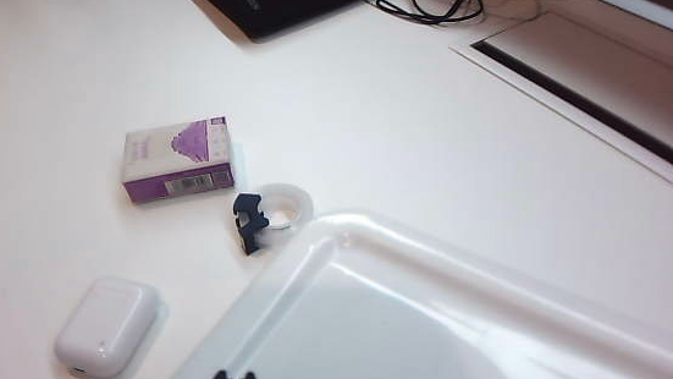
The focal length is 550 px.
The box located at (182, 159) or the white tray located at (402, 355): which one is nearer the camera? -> the white tray
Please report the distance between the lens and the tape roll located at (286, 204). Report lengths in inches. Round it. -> 14 in
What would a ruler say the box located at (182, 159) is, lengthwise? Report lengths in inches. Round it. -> 3 in
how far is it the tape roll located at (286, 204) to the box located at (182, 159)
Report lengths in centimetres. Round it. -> 8 cm
